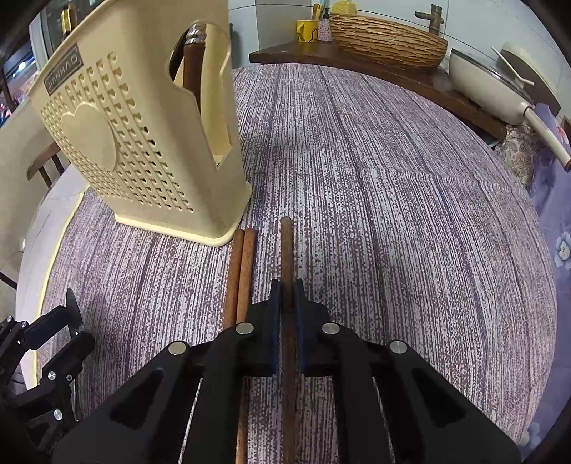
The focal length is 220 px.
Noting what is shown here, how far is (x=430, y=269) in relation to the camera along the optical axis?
0.427ft

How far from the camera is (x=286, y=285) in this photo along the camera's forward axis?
127mm

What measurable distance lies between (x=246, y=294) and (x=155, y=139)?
0.096 m

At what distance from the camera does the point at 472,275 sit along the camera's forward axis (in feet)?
0.405

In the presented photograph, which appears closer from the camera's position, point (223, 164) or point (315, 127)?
point (223, 164)

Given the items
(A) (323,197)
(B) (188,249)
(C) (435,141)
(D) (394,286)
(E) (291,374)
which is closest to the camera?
(E) (291,374)

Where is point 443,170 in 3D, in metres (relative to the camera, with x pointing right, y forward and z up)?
(0.170, 0.187, 0.065)

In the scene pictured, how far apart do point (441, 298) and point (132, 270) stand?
227mm

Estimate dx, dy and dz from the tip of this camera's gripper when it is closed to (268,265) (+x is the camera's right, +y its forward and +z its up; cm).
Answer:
(-1.2, 1.0, 1.4)

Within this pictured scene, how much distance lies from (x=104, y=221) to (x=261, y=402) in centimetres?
21.2

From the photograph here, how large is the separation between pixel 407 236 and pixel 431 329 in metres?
0.071

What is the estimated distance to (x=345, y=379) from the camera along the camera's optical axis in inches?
2.05

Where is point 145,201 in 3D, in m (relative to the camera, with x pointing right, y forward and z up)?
(-0.092, 0.121, 0.019)

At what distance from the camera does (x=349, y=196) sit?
16.7cm

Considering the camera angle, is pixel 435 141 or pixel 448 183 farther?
pixel 435 141

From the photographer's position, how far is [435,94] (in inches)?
14.25

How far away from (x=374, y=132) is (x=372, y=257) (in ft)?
0.521

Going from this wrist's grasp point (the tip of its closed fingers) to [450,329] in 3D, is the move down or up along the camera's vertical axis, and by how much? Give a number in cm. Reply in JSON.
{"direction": "down", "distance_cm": 3.0}

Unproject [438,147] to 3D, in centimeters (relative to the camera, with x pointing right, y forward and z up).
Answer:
(19.0, 21.1, 10.4)

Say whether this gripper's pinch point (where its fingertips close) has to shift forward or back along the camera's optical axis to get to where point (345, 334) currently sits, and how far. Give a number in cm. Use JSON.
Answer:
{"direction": "back", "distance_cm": 5.6}

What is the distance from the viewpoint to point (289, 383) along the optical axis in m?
0.097

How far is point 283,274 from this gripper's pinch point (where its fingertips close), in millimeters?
10

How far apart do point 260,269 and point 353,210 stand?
81mm

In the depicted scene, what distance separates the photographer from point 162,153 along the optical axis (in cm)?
8.1

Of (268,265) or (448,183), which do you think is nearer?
(268,265)

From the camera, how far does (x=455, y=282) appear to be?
123mm

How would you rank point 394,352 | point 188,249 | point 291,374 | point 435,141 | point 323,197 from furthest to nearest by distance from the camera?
point 435,141 → point 323,197 → point 188,249 → point 291,374 → point 394,352
